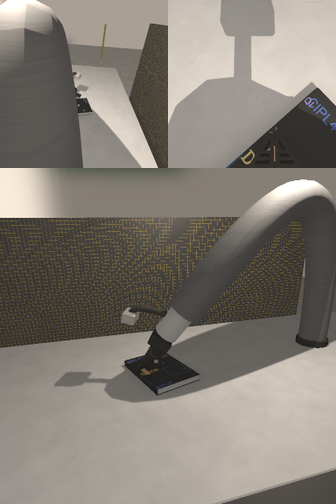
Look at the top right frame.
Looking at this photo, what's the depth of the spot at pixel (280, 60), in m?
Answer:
Approximately 0.151 meters.
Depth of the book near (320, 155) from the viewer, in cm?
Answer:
It's about 10.1 centimeters away.
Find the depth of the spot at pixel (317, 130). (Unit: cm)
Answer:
I'd estimate 10.7 centimeters.
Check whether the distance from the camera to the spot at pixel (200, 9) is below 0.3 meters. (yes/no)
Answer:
Yes.
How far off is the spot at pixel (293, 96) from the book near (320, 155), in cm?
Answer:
About 6.3 centimeters apart.
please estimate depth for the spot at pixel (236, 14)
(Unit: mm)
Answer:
179 millimeters.
